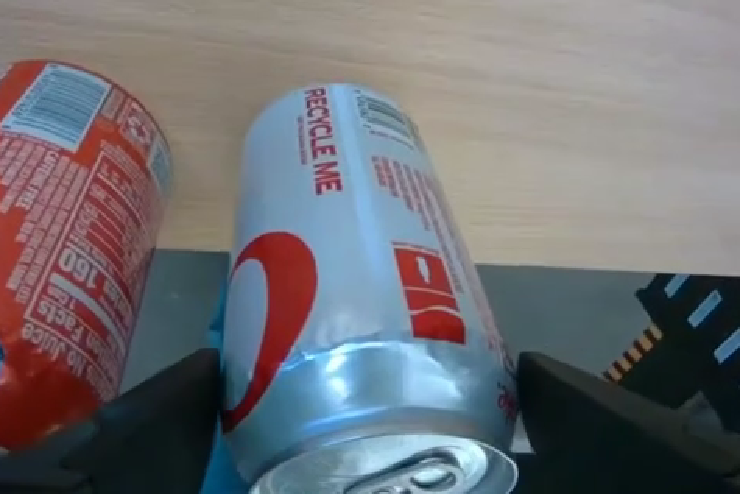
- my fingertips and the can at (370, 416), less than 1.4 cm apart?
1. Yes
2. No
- 2
